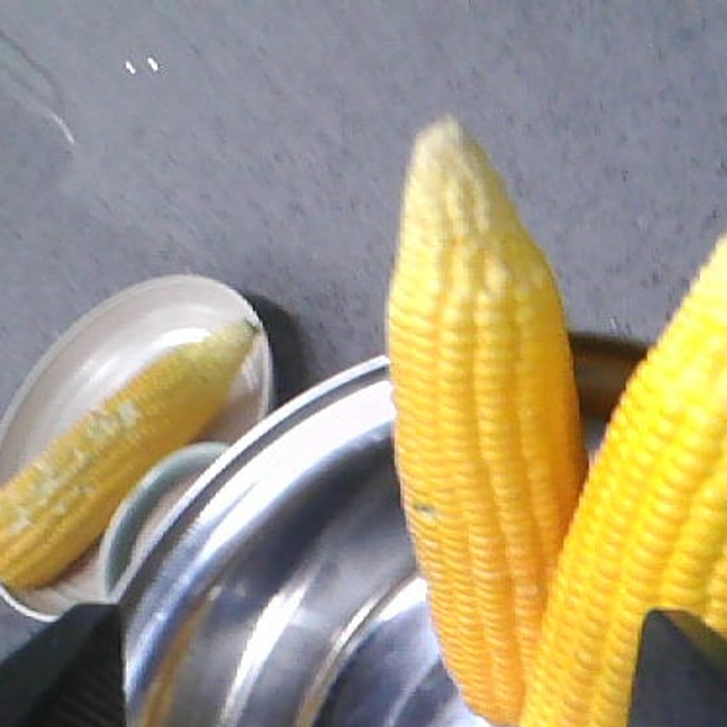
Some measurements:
As seen in the photo, from the gripper the corn at (685,523) is off to the right.
In the camera's frame, moving the cream plate at (158,315) to where the corn at (685,523) is takes 0.18 m right, 0.08 m down and 0.35 m back.
